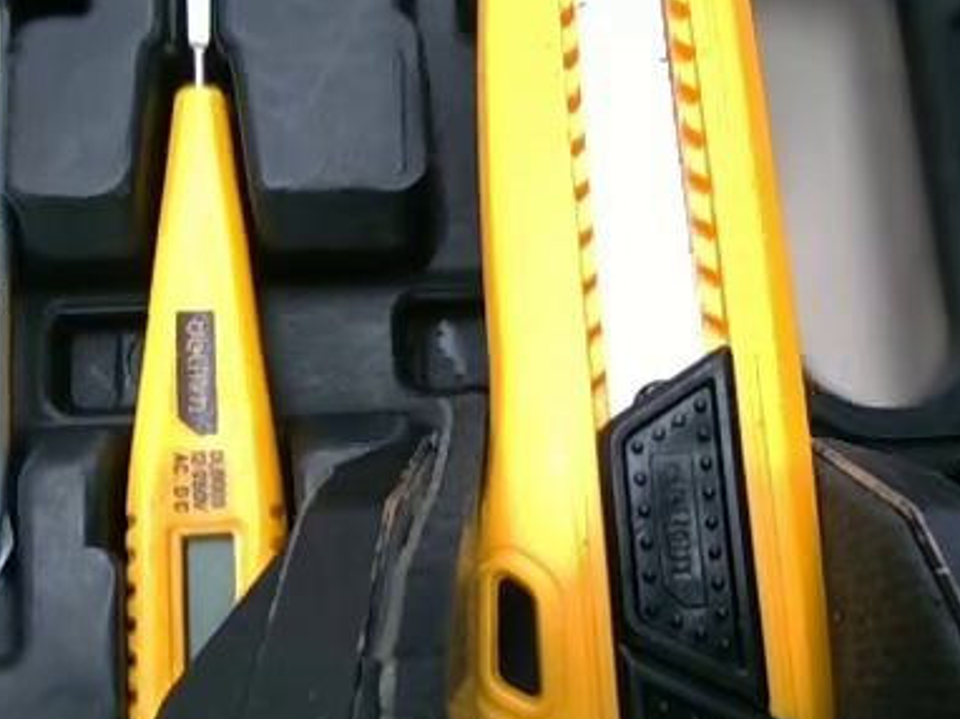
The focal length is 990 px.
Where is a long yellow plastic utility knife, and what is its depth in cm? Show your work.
Position in the image: (657, 675)
Endpoints: (493, 364), (800, 364)
Size in pixels = 800 - 493 = 307 px
Physical size ≈ 2.9 cm
Distance = focal length · physical size / size in pixels = 990 · 2.9 / 307 = 9.4 cm
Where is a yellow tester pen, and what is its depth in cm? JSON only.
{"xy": [204, 458], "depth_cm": 11.0}
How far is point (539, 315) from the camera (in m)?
0.095
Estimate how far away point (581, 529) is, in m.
0.089
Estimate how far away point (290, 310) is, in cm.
12.4
